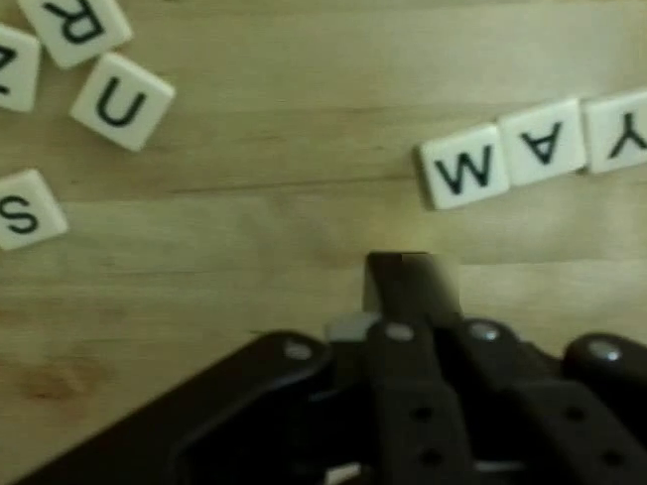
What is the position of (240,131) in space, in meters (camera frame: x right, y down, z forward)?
(-0.020, -0.027, 0.177)

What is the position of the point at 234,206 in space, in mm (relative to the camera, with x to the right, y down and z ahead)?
(-23, -9, 188)

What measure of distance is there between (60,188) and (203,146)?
4.0cm

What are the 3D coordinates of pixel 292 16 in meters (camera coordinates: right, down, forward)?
(-0.007, -0.051, 0.163)

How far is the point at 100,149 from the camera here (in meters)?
0.177

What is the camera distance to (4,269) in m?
0.194

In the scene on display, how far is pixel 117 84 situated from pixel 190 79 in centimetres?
1.7

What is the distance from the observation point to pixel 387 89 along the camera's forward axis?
174 mm

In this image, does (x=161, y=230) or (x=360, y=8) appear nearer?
(x=360, y=8)

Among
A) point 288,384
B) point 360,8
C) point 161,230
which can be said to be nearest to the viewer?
point 288,384

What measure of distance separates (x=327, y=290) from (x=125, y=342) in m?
0.062

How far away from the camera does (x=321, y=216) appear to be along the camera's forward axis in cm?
19.2

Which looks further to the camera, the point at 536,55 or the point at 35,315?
the point at 35,315

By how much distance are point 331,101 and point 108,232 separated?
0.225 feet

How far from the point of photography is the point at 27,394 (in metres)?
0.219

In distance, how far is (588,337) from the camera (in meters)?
0.129

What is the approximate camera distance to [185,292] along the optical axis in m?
0.202

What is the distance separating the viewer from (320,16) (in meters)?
0.163

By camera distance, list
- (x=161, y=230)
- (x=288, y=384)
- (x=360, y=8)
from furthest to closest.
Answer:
(x=161, y=230) → (x=360, y=8) → (x=288, y=384)

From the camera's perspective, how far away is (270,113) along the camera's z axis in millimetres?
175

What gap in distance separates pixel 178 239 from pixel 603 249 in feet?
0.376

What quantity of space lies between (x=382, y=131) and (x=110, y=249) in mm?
79

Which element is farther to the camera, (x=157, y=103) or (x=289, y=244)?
(x=289, y=244)
